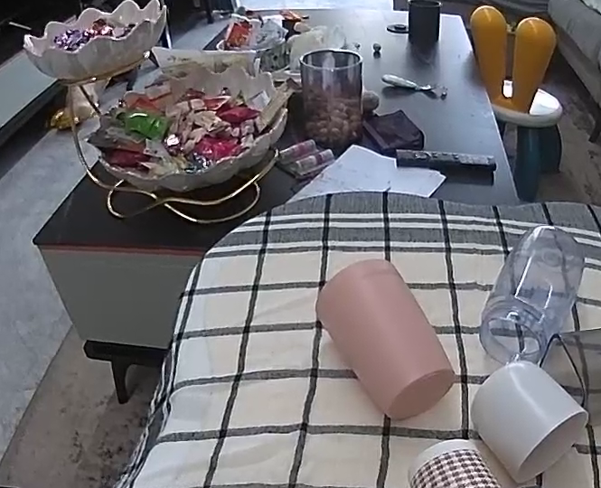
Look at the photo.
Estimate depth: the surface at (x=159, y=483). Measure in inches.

14.1 in from the camera.

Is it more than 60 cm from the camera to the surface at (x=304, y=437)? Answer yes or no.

no

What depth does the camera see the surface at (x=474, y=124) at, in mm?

Its depth is about 983 mm.

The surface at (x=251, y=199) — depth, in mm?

788 mm.

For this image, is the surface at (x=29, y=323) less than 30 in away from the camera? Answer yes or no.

no

